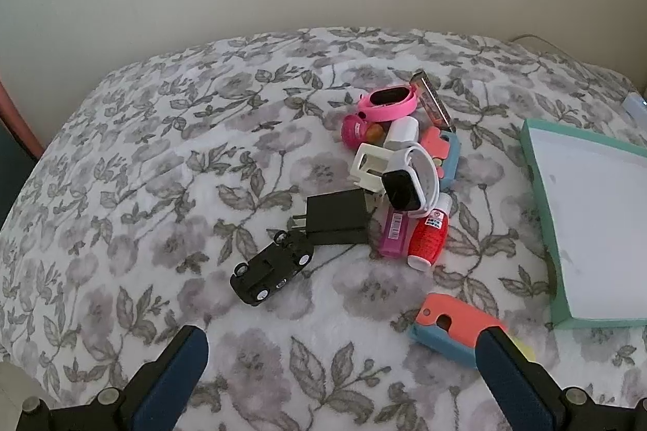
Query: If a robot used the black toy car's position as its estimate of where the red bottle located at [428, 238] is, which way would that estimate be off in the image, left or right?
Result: left
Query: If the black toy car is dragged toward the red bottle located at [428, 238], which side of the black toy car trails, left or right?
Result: left
